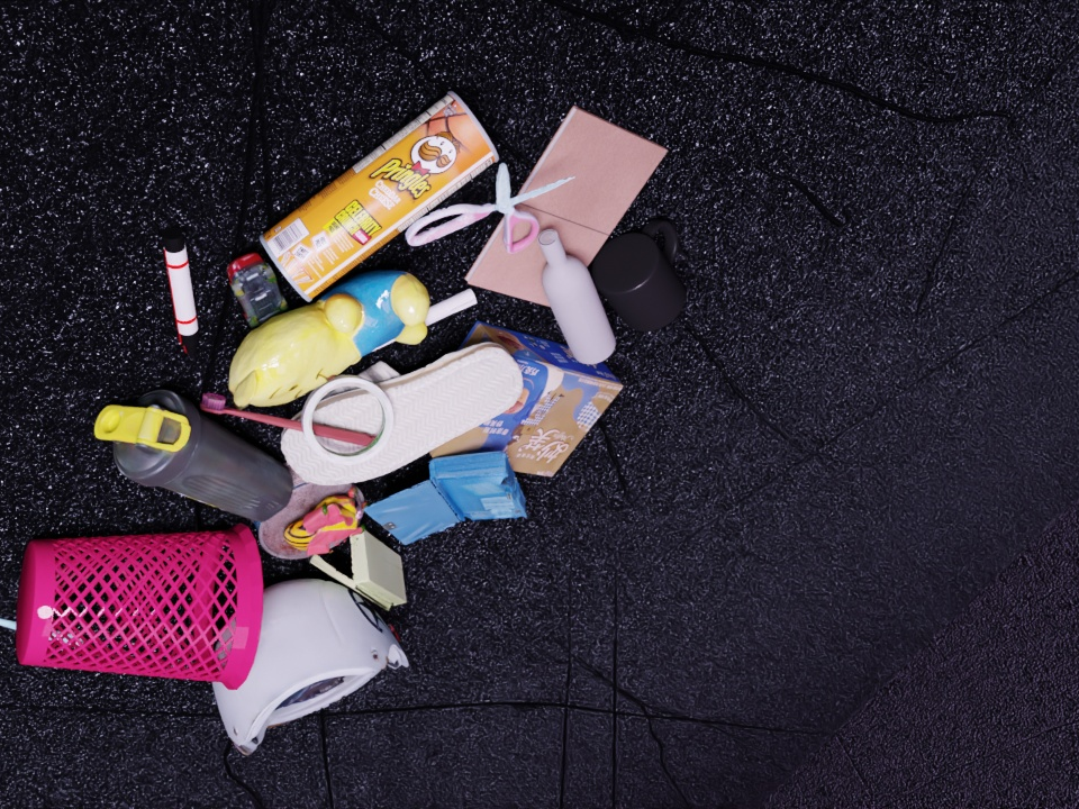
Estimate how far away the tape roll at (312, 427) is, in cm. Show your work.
Opposite edges: (301, 420), (394, 420)
Real size ≈ 9.7 cm
Size in pixels = 394 − 301 = 93 px
Focal length ≈ 1030 px
Depth = focal length × real size / size in pixels = 1030 × 9.7 / 93 = 107.4 cm
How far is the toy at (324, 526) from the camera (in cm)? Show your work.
Opposite edges: (289, 545), (364, 500)
Real size ≈ 9.9 cm
Size in pixels = √((364 − 289)² + (545 − 500)²) = 87 px
Depth = focal length × real size / size in pixels = 1030 × 9.9 / 87 = 117.2 cm
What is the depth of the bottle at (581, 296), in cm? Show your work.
Opposite edges: (545, 229), (600, 363)
Real size ≈ 15.8 cm
Size in pixels = √((600 − 545)² + (363 − 229)²) = 145 px
Depth = focal length × real size / size in pixels = 1030 × 15.8 / 145 = 112.2 cm
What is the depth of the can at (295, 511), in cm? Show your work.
Opposite edges: (260, 546), (352, 486)
Real size ≈ 12.8 cm
Size in pixels = √((352 − 260)² + (546 − 486)²) = 110 px
Depth = focal length × real size / size in pixels = 1030 × 12.8 / 110 = 119.9 cm
